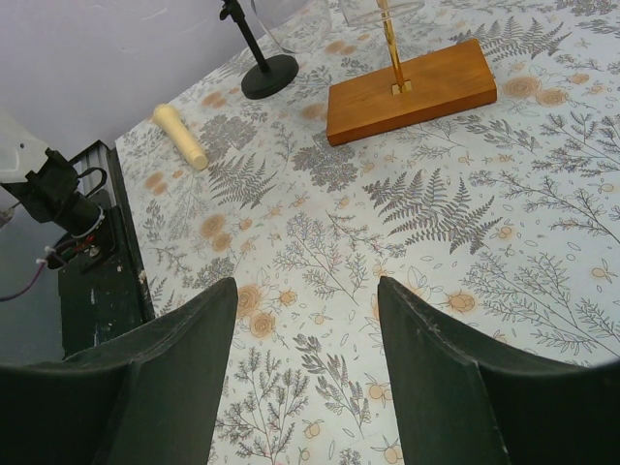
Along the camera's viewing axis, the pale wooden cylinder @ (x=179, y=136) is 66.2 cm out.
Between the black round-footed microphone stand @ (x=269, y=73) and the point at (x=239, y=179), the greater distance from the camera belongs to the black round-footed microphone stand @ (x=269, y=73).
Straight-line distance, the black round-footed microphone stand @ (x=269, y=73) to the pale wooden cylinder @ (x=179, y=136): 20.1 cm.
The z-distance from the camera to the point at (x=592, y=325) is 28.1 cm.
